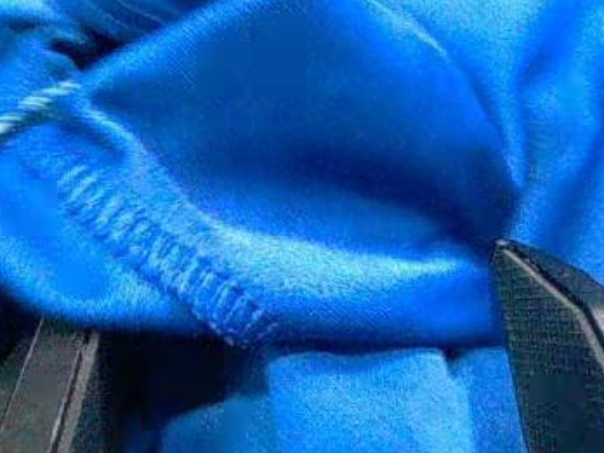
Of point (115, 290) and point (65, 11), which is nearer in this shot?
point (115, 290)

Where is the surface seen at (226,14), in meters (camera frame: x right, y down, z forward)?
(-0.010, -0.028, 0.092)

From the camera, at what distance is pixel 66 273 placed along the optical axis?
0.081m

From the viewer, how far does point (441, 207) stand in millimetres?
113

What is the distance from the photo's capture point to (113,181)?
0.290 ft

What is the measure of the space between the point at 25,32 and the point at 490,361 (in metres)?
0.085

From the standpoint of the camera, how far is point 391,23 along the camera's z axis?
0.102 metres

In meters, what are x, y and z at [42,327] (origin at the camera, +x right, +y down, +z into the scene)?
(-0.030, 0.011, 0.079)

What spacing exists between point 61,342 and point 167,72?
0.038m

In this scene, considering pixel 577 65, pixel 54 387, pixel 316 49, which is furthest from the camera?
pixel 577 65

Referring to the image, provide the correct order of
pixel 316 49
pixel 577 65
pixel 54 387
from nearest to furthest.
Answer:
pixel 54 387, pixel 316 49, pixel 577 65

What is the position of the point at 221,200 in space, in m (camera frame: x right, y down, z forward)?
(-0.012, -0.004, 0.100)

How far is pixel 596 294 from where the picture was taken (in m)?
0.091

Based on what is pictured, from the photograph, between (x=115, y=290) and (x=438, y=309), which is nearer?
(x=115, y=290)

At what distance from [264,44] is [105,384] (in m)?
0.048

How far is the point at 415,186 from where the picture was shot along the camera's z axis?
0.363 ft

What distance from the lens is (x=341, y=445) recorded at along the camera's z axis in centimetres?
9.5

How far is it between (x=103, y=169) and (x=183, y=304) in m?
0.021

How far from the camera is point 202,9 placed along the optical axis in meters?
0.096

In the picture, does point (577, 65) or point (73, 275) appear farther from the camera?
point (577, 65)

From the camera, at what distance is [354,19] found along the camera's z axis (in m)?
0.097
